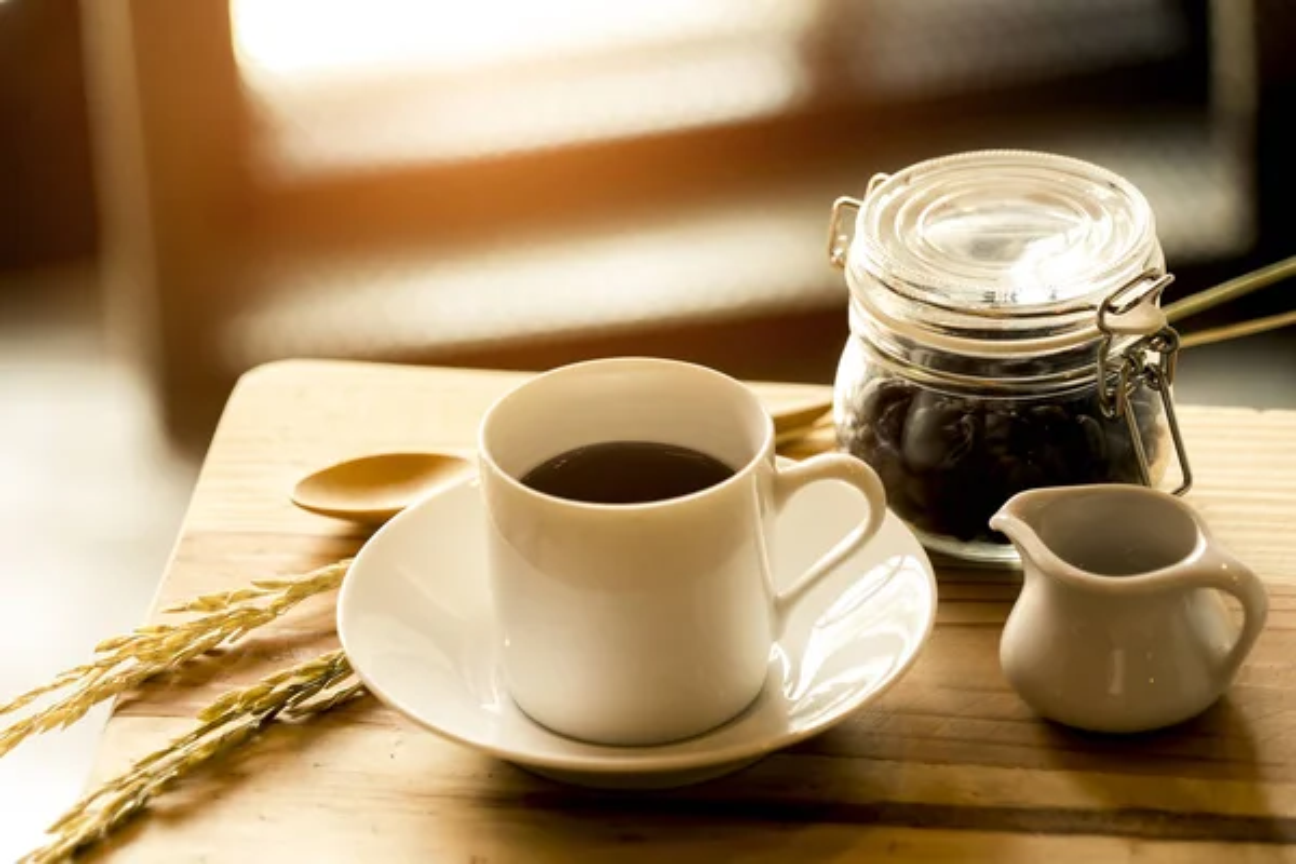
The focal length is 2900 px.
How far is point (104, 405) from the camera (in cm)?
103.9
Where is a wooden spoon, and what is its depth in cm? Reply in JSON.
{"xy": [430, 474], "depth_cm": 81.8}
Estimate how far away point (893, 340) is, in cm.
76.3
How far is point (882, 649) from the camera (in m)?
0.703
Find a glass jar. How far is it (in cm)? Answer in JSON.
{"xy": [1003, 338], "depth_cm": 74.1}
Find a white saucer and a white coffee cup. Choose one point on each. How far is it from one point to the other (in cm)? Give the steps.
White saucer: pixel (467, 694), depth ≈ 70.3 cm
White coffee cup: pixel (651, 562), depth ≈ 66.2 cm
Difference across the image ≈ 5.6 cm
Depth difference = 70.3 - 66.2 = 4.1 cm
Total distance = √(difference across the image² + depth difference²) = √(5.6² + 4.1²) = 6.9 cm
